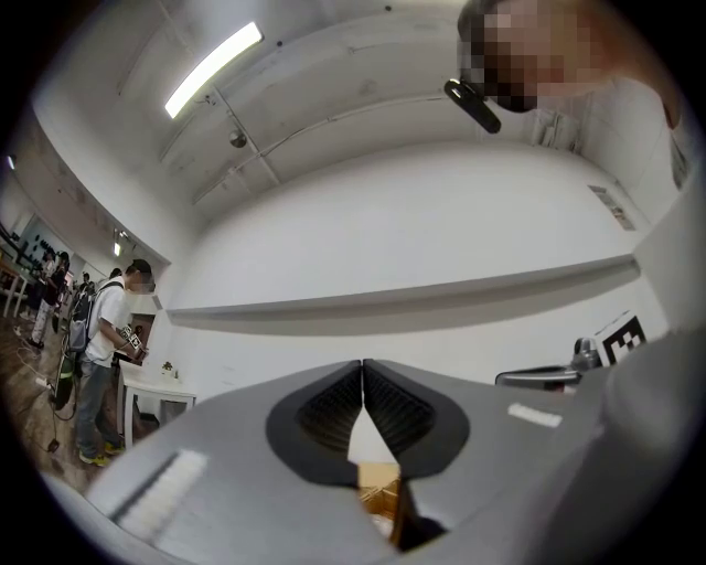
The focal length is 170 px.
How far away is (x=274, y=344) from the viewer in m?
0.894

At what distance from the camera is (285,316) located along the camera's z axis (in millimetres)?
968

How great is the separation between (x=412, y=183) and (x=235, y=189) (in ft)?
7.110

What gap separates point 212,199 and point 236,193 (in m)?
0.478

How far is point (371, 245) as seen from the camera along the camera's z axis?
829mm

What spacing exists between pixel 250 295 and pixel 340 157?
1.587m

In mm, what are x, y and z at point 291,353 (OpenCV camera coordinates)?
(-354, 406, 835)

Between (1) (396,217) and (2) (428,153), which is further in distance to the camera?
(2) (428,153)

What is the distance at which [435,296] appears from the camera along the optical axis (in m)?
0.735

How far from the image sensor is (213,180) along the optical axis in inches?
67.28

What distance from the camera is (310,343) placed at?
836mm

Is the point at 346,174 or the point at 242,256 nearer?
the point at 242,256

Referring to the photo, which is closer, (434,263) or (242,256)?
(434,263)

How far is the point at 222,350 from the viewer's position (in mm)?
986

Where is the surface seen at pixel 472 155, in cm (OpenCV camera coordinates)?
(99.0, -106.6, 103.7)

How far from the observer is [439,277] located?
63.6 cm

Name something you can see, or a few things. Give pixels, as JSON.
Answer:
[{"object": "box", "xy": [380, 498]}]

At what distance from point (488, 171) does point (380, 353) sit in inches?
56.18
